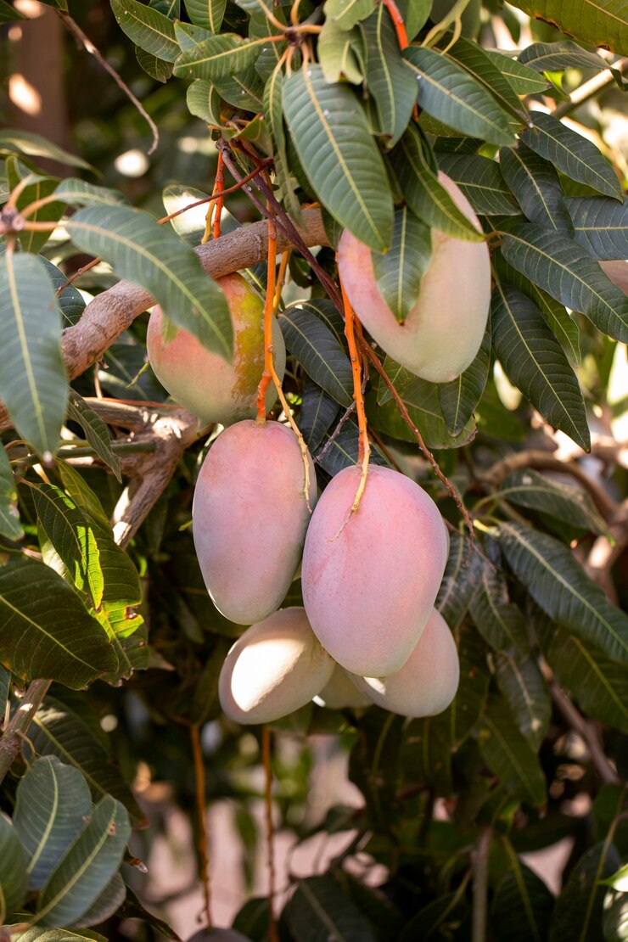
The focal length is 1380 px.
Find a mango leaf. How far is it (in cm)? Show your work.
Position in the image: (340, 155)
Opposite edges: (300, 70), (384, 249)
Size in pixels = sqrt((384 - 300)^2 + (249 - 70)^2) = 198 px
True size ≈ 11.1 cm
Distance = focal length * true size / size in pixels = 1380 * 11.1 / 198 = 77.4 cm
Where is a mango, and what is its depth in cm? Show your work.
Position in the image: (372, 569)
Opposite edges: (363, 675), (382, 468)
Size in pixels = sqrt((382 - 363)^2 + (675 - 468)^2) = 208 px
True size ≈ 12.5 cm
Distance = focal length * true size / size in pixels = 1380 * 12.5 / 208 = 82.9 cm
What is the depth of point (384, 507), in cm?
83.5
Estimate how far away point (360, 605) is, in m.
0.82
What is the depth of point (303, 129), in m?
0.78
